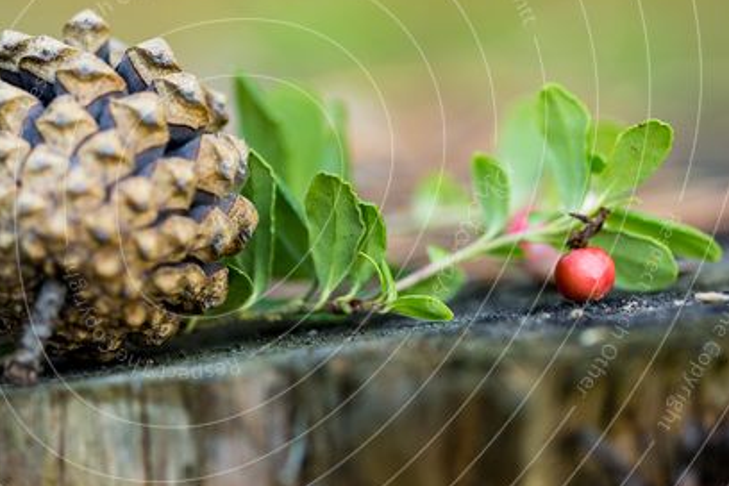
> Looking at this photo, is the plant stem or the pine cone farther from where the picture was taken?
plant stem
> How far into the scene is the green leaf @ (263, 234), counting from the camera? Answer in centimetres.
24.3
